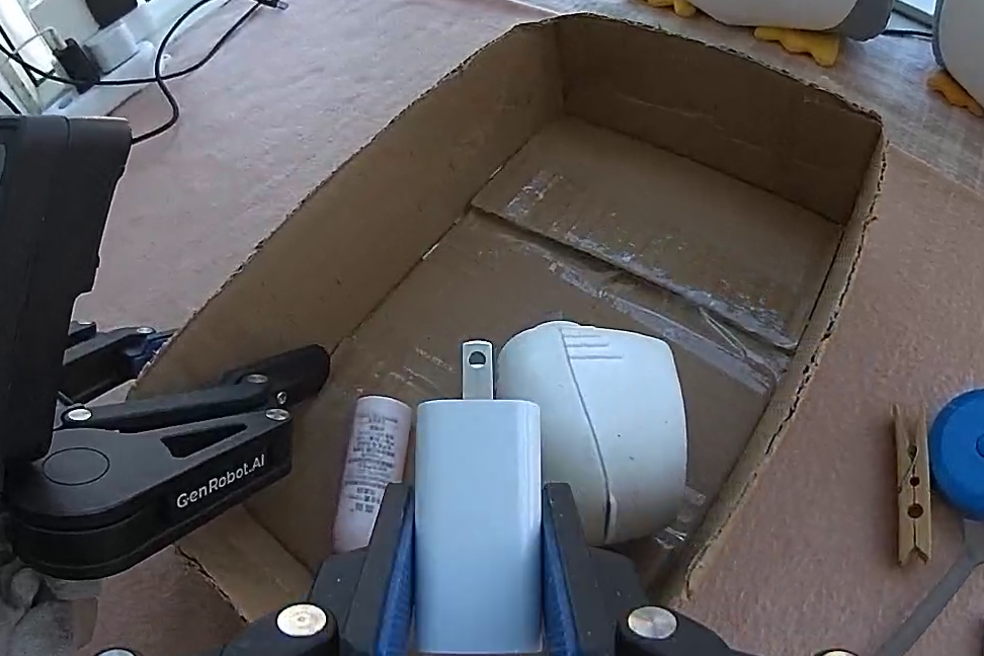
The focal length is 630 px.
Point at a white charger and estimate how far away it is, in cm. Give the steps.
Position in the image: (475, 443)
Endpoints: (414, 498), (540, 498)
Size in pixels = 540 − 414 = 126 px
Actual size ≈ 2.2 cm
Distance = focal length × actual size / size in pixels = 630 × 2.2 / 126 = 11.0 cm
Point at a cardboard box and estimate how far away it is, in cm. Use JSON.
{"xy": [599, 169], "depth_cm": 27.8}
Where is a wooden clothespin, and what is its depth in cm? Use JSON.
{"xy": [908, 421], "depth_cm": 18.8}
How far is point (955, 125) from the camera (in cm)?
27.4
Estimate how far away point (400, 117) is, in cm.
23.3
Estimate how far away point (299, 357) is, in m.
0.223
